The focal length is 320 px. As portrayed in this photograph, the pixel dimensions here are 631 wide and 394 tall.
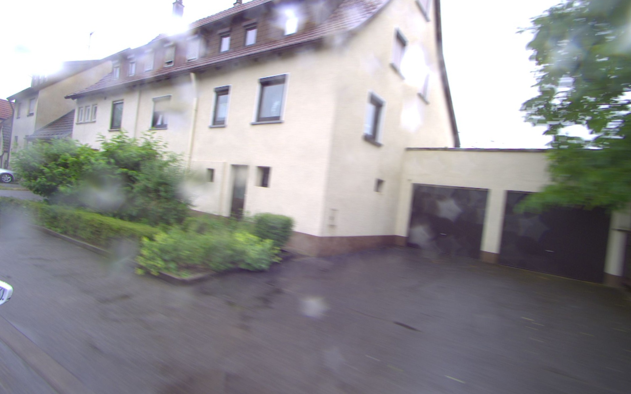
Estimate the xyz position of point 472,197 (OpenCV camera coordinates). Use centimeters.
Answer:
(498, -25, 1039)

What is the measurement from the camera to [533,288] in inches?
279

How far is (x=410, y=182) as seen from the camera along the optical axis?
37.4 ft

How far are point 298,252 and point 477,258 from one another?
5.85 metres

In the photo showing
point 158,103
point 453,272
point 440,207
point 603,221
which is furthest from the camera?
point 158,103

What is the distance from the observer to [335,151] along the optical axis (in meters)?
7.92

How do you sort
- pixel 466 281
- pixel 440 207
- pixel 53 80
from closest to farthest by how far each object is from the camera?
pixel 466 281 → pixel 440 207 → pixel 53 80

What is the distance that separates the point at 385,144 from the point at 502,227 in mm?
4198

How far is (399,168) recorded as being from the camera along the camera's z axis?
11.2 metres

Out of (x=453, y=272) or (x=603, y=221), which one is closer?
(x=453, y=272)

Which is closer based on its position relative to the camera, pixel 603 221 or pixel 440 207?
pixel 603 221

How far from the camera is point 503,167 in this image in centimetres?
973

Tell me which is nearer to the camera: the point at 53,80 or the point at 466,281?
the point at 466,281

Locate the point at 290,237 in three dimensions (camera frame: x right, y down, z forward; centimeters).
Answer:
(-58, 66, 693)

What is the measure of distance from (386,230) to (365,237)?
62.4 inches

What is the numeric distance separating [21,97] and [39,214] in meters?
26.9

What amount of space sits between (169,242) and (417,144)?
975 centimetres

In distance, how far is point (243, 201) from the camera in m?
9.79

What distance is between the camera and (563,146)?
7.80 metres

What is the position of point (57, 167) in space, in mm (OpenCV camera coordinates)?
(-7278, -1037, 9083)

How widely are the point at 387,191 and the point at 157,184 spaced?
6728mm

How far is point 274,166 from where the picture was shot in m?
8.87

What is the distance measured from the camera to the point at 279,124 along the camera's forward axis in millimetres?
8823
